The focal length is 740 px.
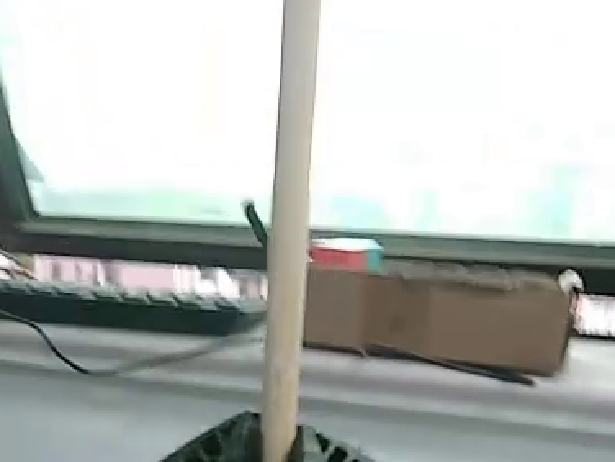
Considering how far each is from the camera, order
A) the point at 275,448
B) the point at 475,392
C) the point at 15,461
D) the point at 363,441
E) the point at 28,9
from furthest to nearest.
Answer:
the point at 28,9, the point at 15,461, the point at 363,441, the point at 475,392, the point at 275,448

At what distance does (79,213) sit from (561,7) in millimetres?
591

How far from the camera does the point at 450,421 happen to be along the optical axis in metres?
0.458

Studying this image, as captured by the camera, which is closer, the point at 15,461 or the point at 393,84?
the point at 15,461

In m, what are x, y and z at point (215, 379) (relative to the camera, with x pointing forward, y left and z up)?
(0.490, 0.062, -0.099)

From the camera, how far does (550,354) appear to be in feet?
1.360

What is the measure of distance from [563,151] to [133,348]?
0.441 meters

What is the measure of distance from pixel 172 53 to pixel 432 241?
34.9 cm

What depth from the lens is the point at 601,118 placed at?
68.5 cm

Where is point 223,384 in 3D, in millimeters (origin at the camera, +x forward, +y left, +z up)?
(488, 57, -102)

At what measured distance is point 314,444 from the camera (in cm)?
12.1

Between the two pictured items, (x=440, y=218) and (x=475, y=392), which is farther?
(x=440, y=218)

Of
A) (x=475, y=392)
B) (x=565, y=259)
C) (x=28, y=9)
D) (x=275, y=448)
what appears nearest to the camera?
(x=275, y=448)

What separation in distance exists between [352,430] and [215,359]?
10.2cm

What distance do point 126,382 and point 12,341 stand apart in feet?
0.283

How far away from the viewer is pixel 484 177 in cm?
72.5

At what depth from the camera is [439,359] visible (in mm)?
433

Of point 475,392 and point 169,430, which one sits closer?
point 475,392

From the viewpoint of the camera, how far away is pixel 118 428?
0.524m

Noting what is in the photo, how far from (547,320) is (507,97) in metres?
0.347

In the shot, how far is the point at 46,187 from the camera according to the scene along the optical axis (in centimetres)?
92.2

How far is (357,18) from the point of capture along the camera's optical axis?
74.1 centimetres

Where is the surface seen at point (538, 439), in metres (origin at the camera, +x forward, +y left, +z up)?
(0.443, -0.143, -0.128)
